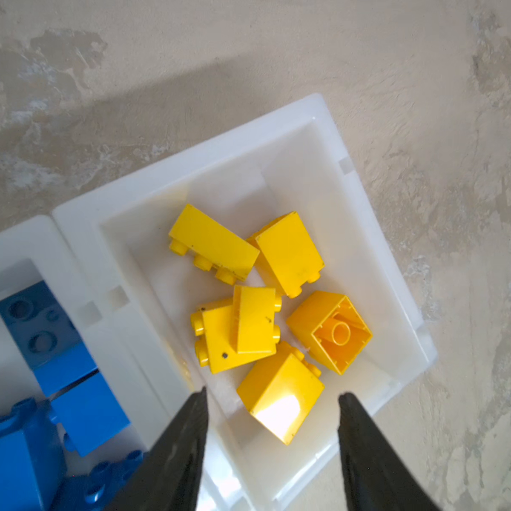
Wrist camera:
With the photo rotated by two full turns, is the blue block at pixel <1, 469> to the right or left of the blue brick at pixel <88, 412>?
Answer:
left
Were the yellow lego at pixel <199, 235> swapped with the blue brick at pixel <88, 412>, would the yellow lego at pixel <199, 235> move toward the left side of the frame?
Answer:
yes
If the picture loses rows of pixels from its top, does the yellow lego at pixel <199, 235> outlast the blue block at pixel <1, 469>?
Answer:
no
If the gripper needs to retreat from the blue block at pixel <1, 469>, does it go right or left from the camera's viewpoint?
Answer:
right
